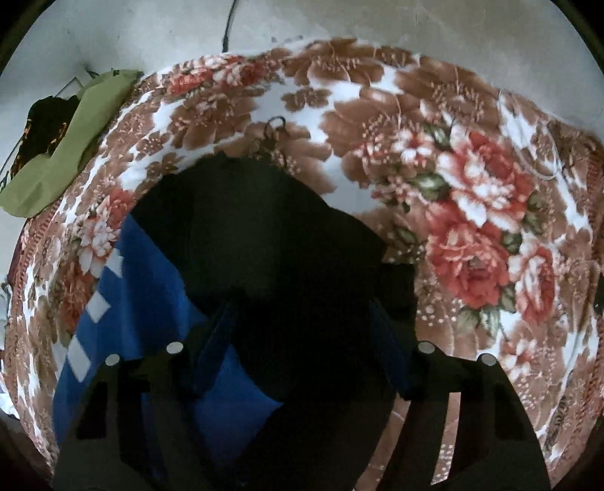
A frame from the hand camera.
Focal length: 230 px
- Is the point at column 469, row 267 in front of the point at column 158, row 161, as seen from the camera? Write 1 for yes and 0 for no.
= 1
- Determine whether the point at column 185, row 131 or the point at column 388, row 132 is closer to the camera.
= point at column 388, row 132
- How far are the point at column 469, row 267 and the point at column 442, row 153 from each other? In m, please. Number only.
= 0.172
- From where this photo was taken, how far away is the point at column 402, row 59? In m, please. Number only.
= 0.293
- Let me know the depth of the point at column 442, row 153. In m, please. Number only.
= 0.280
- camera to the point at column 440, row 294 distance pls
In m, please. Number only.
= 0.219
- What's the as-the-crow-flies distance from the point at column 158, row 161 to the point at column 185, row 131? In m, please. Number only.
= 0.079
